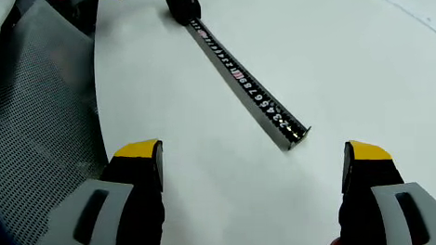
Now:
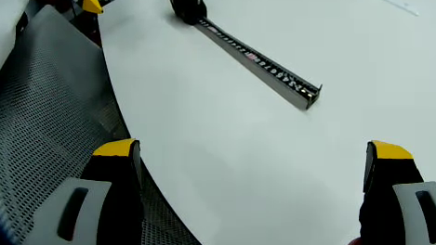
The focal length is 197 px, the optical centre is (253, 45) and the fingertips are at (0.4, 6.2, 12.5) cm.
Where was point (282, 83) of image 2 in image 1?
[265, 114]
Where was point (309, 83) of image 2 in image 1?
[297, 120]
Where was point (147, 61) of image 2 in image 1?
[133, 62]
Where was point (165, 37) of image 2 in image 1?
[154, 36]
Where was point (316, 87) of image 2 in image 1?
[304, 127]
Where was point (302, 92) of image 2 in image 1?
[287, 130]
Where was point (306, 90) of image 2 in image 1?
[292, 129]
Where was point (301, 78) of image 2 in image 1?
[289, 112]
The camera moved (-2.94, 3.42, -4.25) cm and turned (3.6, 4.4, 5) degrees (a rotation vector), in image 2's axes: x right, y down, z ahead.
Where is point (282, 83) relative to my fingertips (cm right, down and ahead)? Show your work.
Match in image 1: (265, 114)
Lens distortion: small
With the camera's turn undone = (265, 114) rotated by (-3.6, -4.4, -5) degrees = (257, 127)
Shift in y = 127 - 83 = 44 px
Pixels from centre = 127 - 45 = 82 px
Depth = (focal length * move down - pixels from centre * move ahead) / shift = (197 * 3.42 - 82 * (-4.25)) / 44 = (673.74 - (-348.5)) / 44 = 1022.24 / 44 = 23.2 cm
Right of the camera ~ 3.5 cm
Down from the camera ~ 4.6 cm
From the fingertips = (right, down, depth) - fingertips = (3.5, 4.6, 23.2) - (0.4, 6.2, 12.5) = (3.1, -1.6, 10.7) cm
If I closed now, would that point be between the fingertips? no
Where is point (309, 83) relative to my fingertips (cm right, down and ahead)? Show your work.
Match in image 1: (297, 120)
Lens distortion: small
With the camera's turn undone = (297, 120) rotated by (-3.6, -4.4, -5) degrees = (289, 130)
Shift in y = 130 - 83 = 47 px
Pixels from centre = 130 - 45 = 85 px
Depth = (focal length * move down - pixels from centre * move ahead) / shift = (197 * 3.42 - 85 * (-4.25)) / 47 = (673.74 - (-361.25)) / 47 = 1034.99 / 47 = 22.0 cm
Right of the camera ~ 6.5 cm
Down from the camera ~ 4.4 cm
From the fingertips = (right, down, depth) - fingertips = (6.5, 4.4, 22.0) - (0.4, 6.2, 12.5) = (6.1, -1.8, 9.5) cm
If I closed now, would that point be between the fingertips? no
